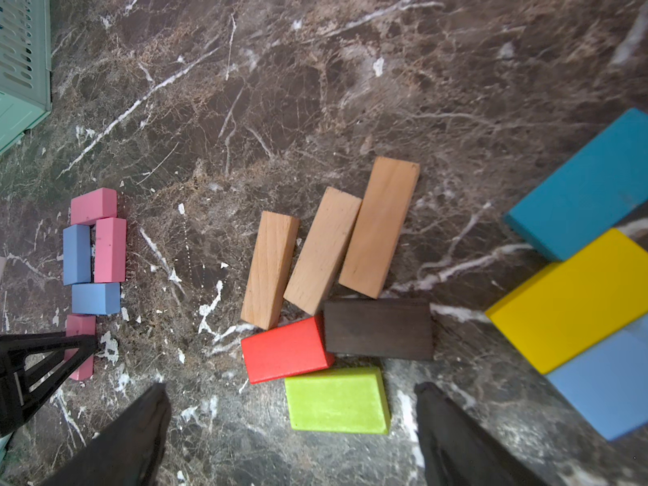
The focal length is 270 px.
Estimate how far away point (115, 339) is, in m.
0.28
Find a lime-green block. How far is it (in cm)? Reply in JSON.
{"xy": [338, 400], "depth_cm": 16.3}
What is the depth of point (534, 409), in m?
0.14
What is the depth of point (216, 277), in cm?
22.7
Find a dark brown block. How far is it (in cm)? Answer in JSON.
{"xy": [384, 328], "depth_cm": 15.4}
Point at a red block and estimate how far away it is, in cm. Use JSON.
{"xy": [286, 351], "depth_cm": 18.0}
